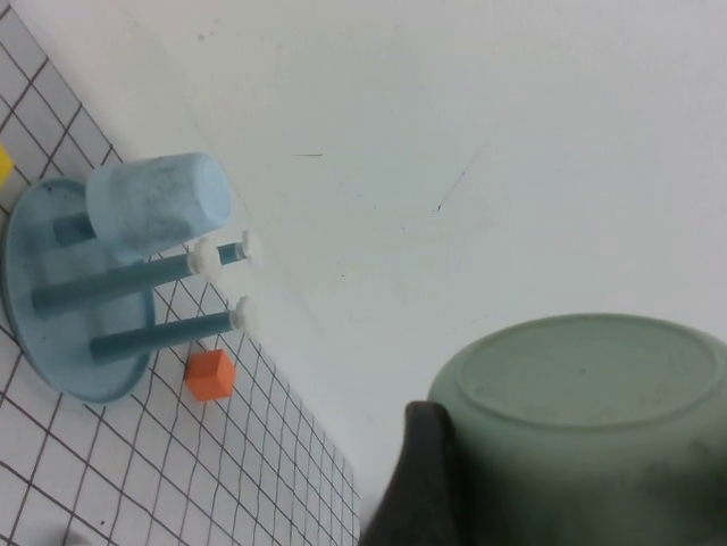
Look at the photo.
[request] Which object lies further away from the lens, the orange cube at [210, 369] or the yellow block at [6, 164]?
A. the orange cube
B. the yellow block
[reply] A.
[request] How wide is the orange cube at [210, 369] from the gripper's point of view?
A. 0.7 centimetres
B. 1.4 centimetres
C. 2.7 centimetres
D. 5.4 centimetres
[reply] D.
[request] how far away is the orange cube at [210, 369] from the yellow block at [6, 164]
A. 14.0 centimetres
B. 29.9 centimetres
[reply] B.
